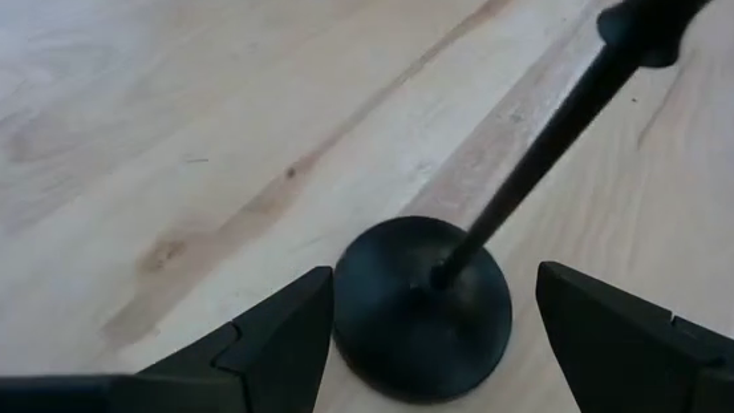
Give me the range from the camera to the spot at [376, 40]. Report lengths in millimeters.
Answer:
229 mm.
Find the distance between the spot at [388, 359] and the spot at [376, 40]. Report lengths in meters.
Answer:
My estimate is 0.162 m.
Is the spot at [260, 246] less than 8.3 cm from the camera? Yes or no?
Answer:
No
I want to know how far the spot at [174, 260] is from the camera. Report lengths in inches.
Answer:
It's roughly 6.6 in from the lens.
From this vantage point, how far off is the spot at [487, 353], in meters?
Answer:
It's 0.159 m away.
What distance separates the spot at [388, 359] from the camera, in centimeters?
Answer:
It's 15.3 cm away.
